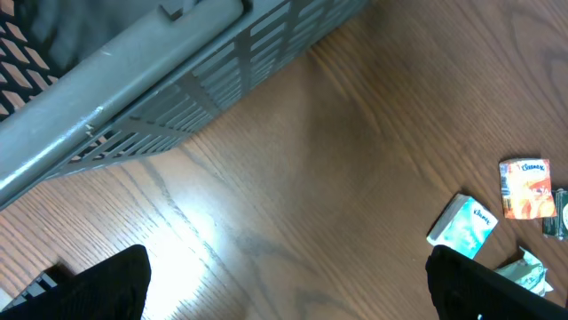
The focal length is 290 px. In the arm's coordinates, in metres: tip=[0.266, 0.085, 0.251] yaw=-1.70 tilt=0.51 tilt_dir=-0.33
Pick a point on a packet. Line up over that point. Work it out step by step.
Packet: at (525, 271)
Spot straight below the gripper: (261, 196)
Gap right in the picture ≈ 0.328 m
Gap up in the picture ≈ -0.090 m
Picture right, in the arm's axes = (cos(yaw), sin(yaw)) = (cos(-1.70), sin(-1.70)) = (-0.129, -0.992)
Picture up, in the arm's axes = (-sin(yaw), cos(yaw)) = (0.992, -0.129)
Move = gap right × picture right + gap up × picture up = 0.328 × (-0.129, -0.992) + (-0.090) × (0.992, -0.129) = (-0.132, -0.314) m
New position = tip + move = (0.266, 0.085) + (-0.132, -0.314) = (0.134, -0.229) m
Length of the move = √((-0.132)² + (-0.314)²) = 0.341 m
Already lined up (within 0.02 m)? 0.341 ≥ 0.02, so no
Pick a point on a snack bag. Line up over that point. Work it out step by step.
Snack bag: at (525, 172)
Spot straight below the gripper: (261, 196)
Gap right in the picture ≈ 0.325 m
Gap up in the picture ≈ 0.032 m
Picture right, in the arm's axes = (cos(yaw), sin(yaw)) = (cos(-1.70), sin(-1.70)) = (-0.129, -0.992)
Picture up, in the arm's axes = (-sin(yaw), cos(yaw)) = (0.992, -0.129)
Move = gap right × picture right + gap up × picture up = 0.325 × (-0.129, -0.992) + 0.032 × (0.992, -0.129) = (-0.010, -0.327) m
New position = tip + move = (0.266, 0.085) + (-0.010, -0.327) = (0.256, -0.242) m
Length of the move = √((-0.010)² + (-0.327)²) = 0.327 m
Already lined up (within 0.02 m)? 0.327 ≥ 0.02, so no
